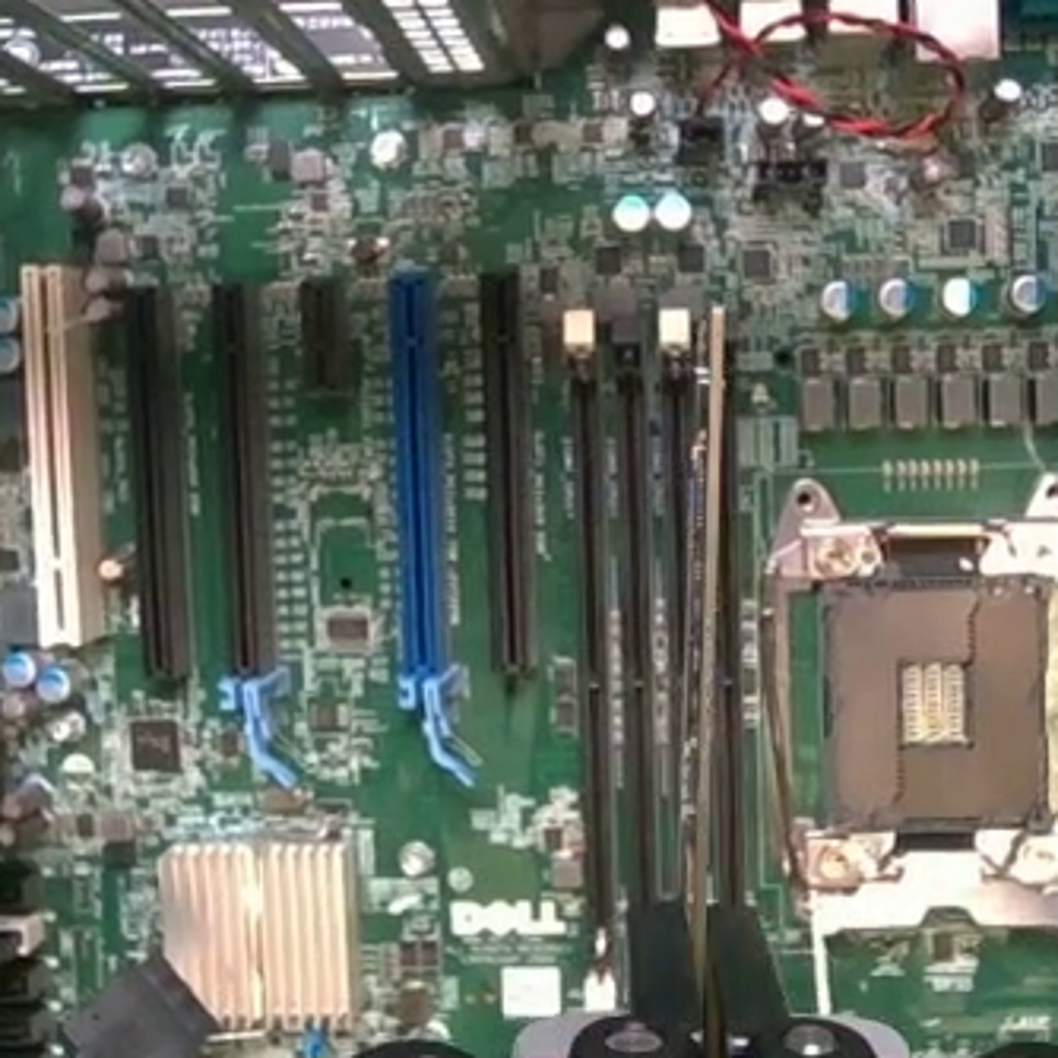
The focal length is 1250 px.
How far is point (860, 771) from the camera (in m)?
0.288
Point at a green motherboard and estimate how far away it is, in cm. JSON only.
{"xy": [951, 178], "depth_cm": 28.2}
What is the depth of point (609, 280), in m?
0.287
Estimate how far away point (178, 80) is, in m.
0.278
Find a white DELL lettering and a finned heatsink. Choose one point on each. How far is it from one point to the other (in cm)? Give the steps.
White DELL lettering: at (511, 913), depth ≈ 29.6 cm
Finned heatsink: at (258, 929), depth ≈ 29.3 cm
Difference across the image ≈ 6.0 cm
Depth difference = 29.6 − 29.3 = 0.3 cm
Distance = √(difference across the image² + depth difference²) = √(6.0² + 0.3²) = 6.0 cm
